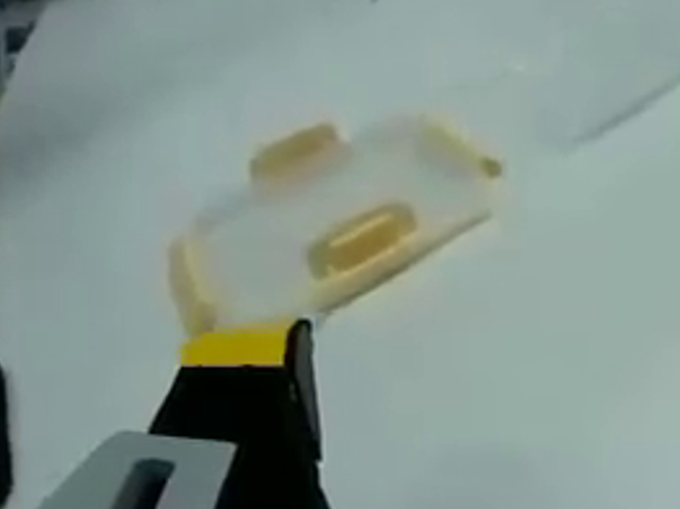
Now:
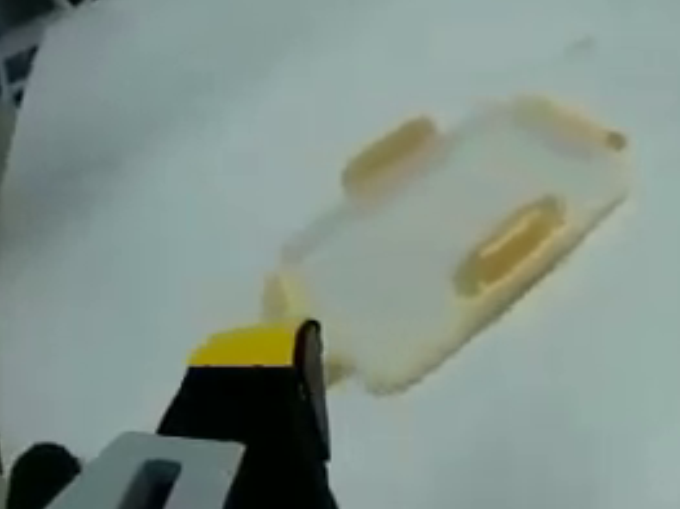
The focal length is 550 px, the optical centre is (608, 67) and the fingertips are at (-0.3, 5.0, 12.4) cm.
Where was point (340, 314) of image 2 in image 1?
[231, 282]
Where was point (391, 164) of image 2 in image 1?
[297, 161]
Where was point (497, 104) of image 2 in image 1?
[404, 120]
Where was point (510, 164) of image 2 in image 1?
[397, 175]
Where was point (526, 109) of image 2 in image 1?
[422, 128]
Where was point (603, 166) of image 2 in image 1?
[473, 188]
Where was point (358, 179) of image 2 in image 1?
[266, 170]
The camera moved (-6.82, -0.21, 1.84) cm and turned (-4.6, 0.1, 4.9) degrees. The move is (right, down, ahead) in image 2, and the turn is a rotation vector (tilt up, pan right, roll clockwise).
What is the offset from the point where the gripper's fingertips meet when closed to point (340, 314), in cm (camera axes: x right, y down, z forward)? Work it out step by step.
Same point in image 1: (231, 282)
Lens distortion: too large to triangulate
Depth by eye ≈ 20.9 cm
Right of the camera ≈ -12.1 cm
Down from the camera ≈ 11.2 cm
Offset = (right, down, depth) - fingertips = (-12.1, 11.2, 20.9) - (-0.3, 5.0, 12.4) = (-11.8, 6.2, 8.5) cm
Between the fingers? no
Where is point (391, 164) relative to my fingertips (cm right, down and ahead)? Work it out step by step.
Same point in image 1: (297, 161)
Lens distortion: too large to triangulate
Depth by eye ≈ 26.9 cm
Right of the camera ≈ -11.3 cm
Down from the camera ≈ 5.1 cm
Offset = (right, down, depth) - fingertips = (-11.3, 5.1, 26.9) - (-0.3, 5.0, 12.4) = (-11.0, 0.1, 14.5) cm
Between the fingers? no
